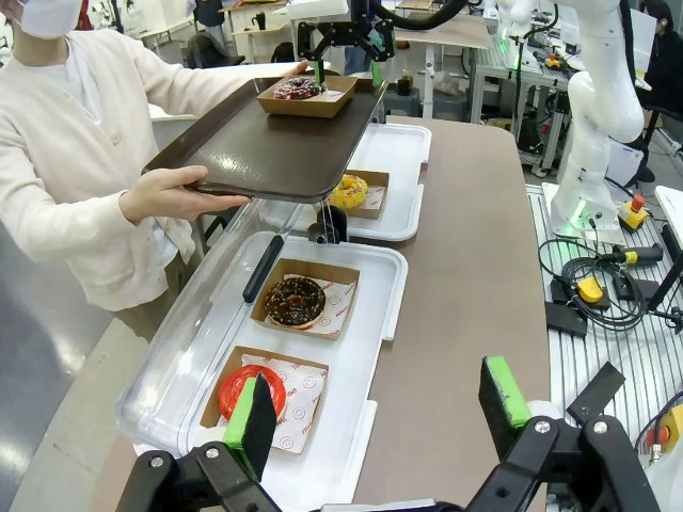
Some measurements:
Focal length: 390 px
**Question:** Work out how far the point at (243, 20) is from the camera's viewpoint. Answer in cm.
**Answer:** 333.3 centimetres

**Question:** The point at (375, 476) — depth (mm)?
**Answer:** 427 millimetres

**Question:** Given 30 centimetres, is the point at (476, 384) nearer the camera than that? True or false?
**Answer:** false

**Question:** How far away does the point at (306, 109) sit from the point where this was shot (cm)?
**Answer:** 58.8 centimetres

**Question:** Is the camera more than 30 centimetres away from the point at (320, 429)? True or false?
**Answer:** true

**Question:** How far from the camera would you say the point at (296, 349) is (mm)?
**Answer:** 557 millimetres

